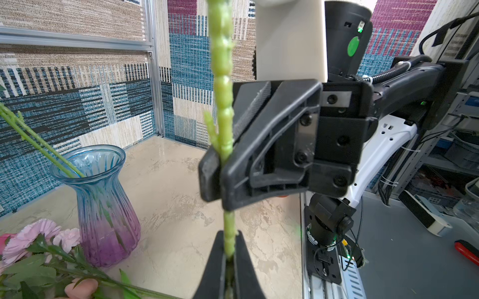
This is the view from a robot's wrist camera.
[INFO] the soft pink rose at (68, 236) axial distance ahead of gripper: 6.7 inches.
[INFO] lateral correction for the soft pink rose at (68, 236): Left.
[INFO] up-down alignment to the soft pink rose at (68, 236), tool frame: 9.1 inches down.
